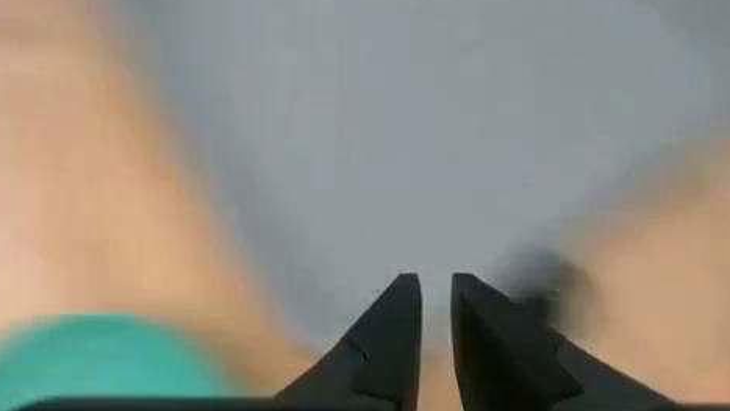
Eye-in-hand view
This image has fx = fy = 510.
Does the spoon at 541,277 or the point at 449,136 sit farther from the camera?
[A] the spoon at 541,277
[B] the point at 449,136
B
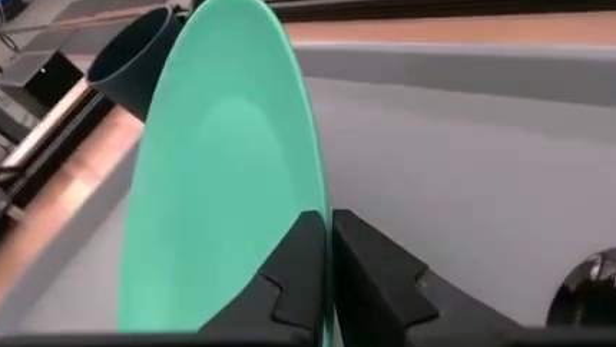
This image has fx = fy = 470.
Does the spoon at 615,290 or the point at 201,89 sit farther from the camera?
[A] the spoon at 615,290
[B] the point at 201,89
B
